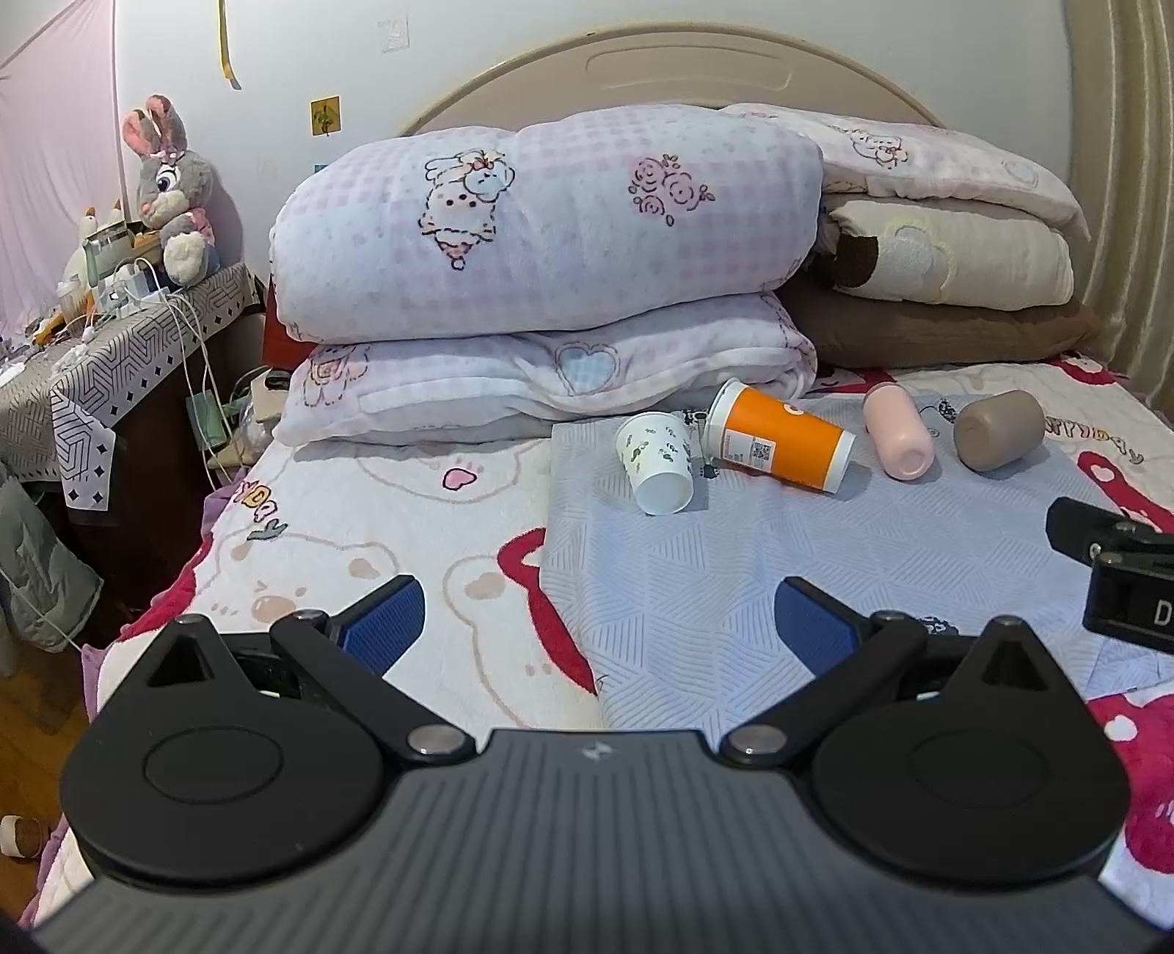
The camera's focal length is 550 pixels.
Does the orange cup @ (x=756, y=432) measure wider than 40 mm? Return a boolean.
true
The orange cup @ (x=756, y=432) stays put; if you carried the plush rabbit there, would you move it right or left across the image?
right
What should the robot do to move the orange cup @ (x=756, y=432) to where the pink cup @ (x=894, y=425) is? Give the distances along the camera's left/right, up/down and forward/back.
right: 153 mm, then up: 9 mm, then forward: 1 mm
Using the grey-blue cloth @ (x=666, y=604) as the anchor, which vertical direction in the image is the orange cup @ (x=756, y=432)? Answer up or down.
up
